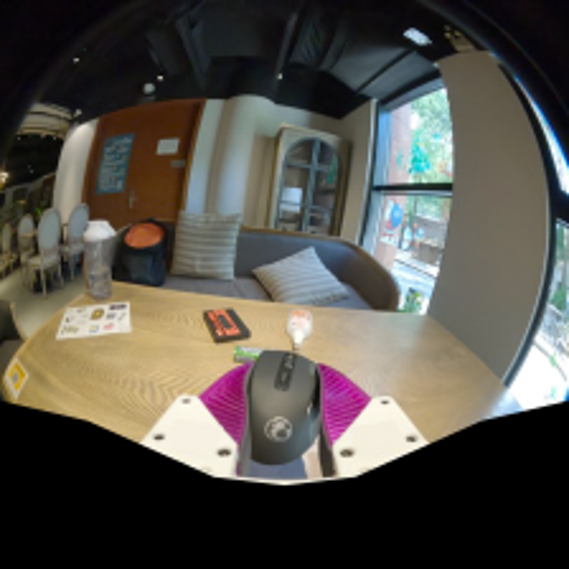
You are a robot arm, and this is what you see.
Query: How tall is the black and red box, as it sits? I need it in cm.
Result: 1.7
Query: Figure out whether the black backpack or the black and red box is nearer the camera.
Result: black and red box
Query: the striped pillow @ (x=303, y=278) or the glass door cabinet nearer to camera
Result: striped pillow
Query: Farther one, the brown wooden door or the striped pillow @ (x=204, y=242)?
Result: brown wooden door
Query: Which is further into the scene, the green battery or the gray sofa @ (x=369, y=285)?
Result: gray sofa
